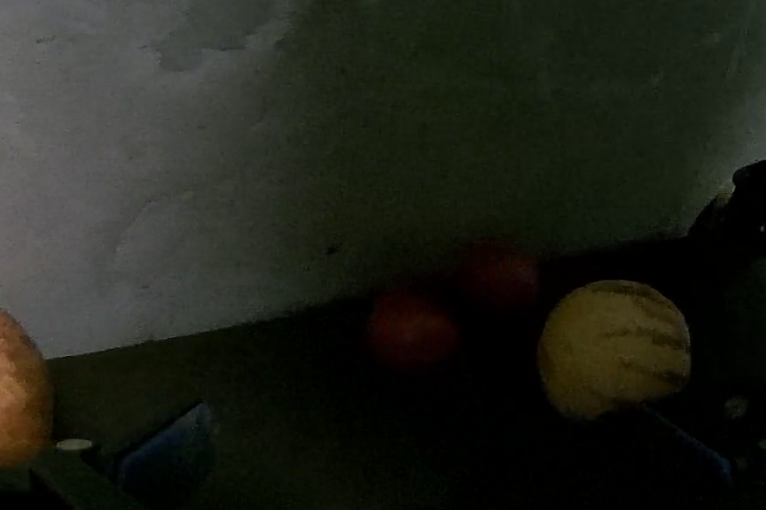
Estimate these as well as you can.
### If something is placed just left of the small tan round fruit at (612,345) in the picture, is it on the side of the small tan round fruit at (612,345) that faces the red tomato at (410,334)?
yes

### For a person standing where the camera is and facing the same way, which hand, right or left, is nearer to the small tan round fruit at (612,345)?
right

